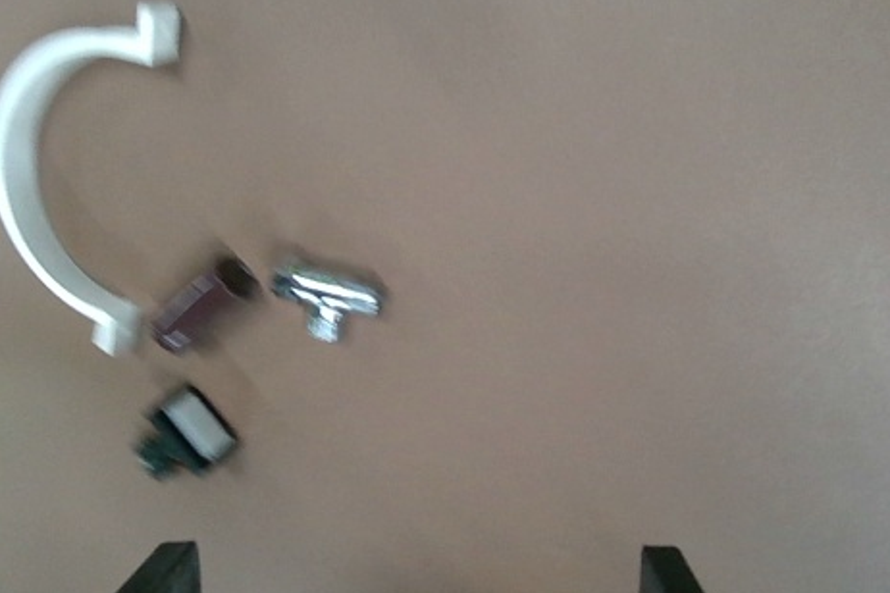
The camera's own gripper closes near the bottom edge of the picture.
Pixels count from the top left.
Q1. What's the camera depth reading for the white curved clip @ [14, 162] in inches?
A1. 16.8 inches.

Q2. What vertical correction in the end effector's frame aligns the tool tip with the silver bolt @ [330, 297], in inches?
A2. Up: 1.8 inches.

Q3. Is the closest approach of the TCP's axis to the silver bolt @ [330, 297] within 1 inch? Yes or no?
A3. No.

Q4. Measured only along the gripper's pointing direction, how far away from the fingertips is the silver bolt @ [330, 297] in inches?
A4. 9.6 inches.

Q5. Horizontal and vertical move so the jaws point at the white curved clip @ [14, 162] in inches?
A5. Left: 9.9 inches and up: 4.7 inches.

